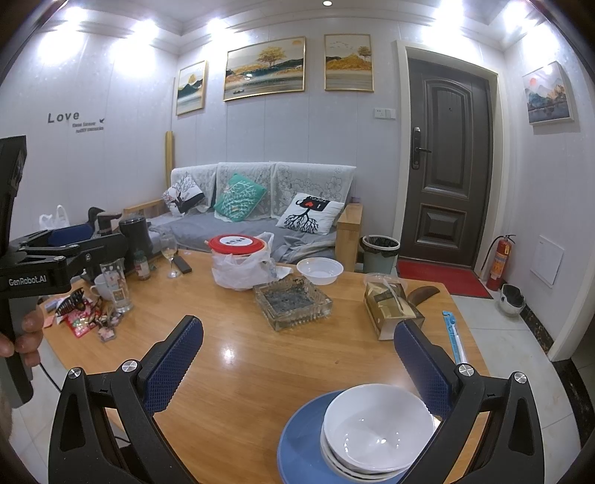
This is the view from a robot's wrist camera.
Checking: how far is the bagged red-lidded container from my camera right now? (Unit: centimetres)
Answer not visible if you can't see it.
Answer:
The image puts the bagged red-lidded container at a depth of 62.8 centimetres.
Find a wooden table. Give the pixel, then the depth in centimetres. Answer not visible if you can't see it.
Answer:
column 261, row 357, 42.0 centimetres
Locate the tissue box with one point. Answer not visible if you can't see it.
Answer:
column 390, row 306
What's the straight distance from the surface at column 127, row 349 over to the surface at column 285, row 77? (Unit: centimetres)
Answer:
A string stretched from the surface at column 127, row 349 to the surface at column 285, row 77 would measure 212.0 centimetres.
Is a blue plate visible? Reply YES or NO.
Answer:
YES.
